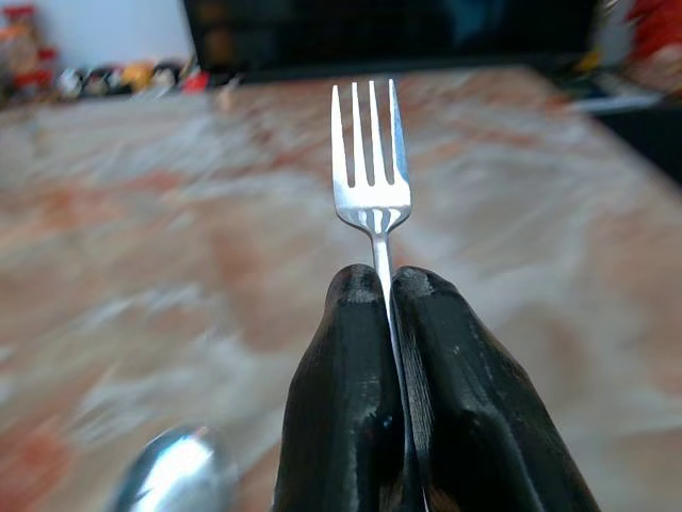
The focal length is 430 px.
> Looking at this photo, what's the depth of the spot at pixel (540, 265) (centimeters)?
24.6 cm
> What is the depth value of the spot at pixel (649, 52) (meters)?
1.007 m
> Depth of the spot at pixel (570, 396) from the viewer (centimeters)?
17.3 cm
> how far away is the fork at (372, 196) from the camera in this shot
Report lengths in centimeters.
12.9 cm
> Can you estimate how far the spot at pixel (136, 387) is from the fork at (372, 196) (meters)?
0.149 m
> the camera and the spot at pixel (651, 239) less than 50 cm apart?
yes
